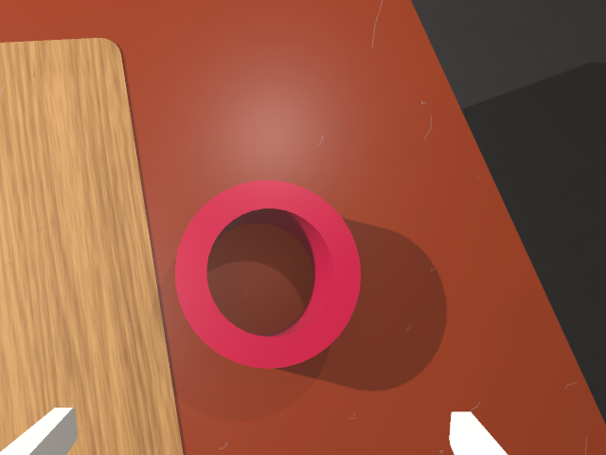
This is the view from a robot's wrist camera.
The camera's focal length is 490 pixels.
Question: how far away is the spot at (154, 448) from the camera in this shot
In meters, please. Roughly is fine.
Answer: 0.30 m

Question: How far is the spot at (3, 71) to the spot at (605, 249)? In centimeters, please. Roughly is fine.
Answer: 127 cm

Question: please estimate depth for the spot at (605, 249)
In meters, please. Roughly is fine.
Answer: 1.18 m

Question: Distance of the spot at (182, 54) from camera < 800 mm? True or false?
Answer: True

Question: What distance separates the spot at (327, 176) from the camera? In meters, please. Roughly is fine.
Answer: 0.36 m

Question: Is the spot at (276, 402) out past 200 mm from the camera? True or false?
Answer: True

